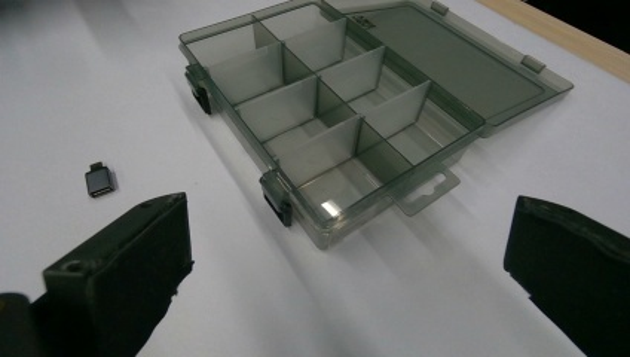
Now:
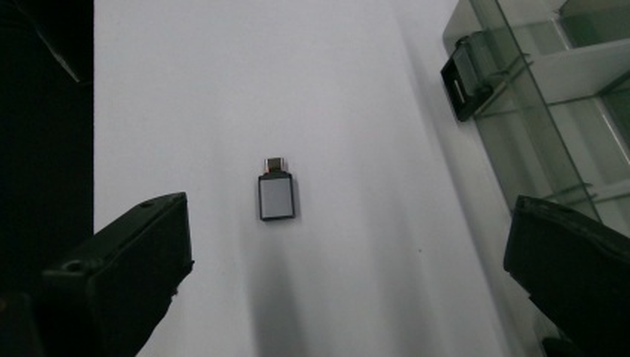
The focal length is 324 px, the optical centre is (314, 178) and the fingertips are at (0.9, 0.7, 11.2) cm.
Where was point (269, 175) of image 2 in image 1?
[93, 170]
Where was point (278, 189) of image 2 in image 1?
[98, 175]
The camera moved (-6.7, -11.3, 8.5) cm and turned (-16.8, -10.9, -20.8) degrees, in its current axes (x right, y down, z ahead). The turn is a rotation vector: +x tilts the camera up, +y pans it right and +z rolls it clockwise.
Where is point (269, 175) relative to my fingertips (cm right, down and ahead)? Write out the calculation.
In image 1: (93, 170)
Lens distortion: small
Corrected for the turn = (93, 170) rotated by (16.8, 10.9, 20.8) degrees = (192, 11)
Shift in y = 11 - 175 = -164 px
Pixels from centre = 11 - 178 = -167 px
Depth = (focal length * move down - pixels from centre * move ahead) / shift = (324 * (-11.3) - (-167) * 8.5) / (-164) = (-3661.2 - (-1419.5)) / (-164) = -2241.7 / (-164) = 13.7 cm
Right of the camera = (x - centre x) * depth / focal length = (269 - 314) * 13.7 / 324 = -1.9 cm
Down from the camera = (y - centre y) * depth / focal length = (175 - 178) * 13.7 / 324 = -0.1 cm
From the fingertips = (right, down, depth) - fingertips = (-1.9, -0.1, 13.7) - (0.9, 0.7, 11.2) = (-2.8, -0.8, 2.5) cm
Would closing now pinch that exact spot? no
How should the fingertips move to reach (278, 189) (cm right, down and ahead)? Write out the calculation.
In image 1: (98, 175)
Lens distortion: small
Corrected for the turn = (98, 175) rotated by (16.8, 10.9, 20.8) degrees = (196, 18)
Shift in y = 18 - 189 = -171 px
Pixels from centre = 18 - 178 = -160 px
Depth = (focal length * move down - pixels from centre * move ahead) / shift = (324 * (-11.3) - (-160) * 8.5) / (-171) = (-3661.2 - (-1360)) / (-171) = -2301.2 / (-171) = 13.5 cm
Right of the camera = (x - centre x) * depth / focal length = (278 - 314) * 13.5 / 324 = -1.5 cm
Down from the camera = (y - centre y) * depth / focal length = (189 - 178) * 13.5 / 324 = 0.5 cm
From the fingertips = (right, down, depth) - fingertips = (-1.5, 0.5, 13.5) - (0.9, 0.7, 11.2) = (-2.4, -0.2, 2.3) cm
Would closing now pinch that exact spot? no
